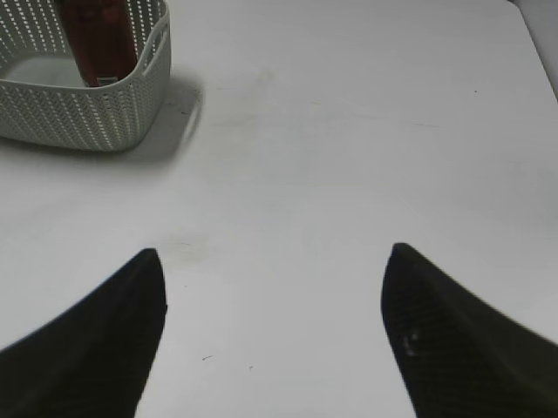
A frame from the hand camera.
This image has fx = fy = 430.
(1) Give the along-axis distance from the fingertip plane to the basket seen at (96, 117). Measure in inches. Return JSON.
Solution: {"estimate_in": 9.9}
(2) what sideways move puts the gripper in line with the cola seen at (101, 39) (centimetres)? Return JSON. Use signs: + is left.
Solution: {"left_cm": 13.9}
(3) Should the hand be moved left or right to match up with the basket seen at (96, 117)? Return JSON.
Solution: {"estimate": "left"}
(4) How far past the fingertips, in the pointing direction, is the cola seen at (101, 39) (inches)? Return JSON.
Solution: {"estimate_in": 11.1}
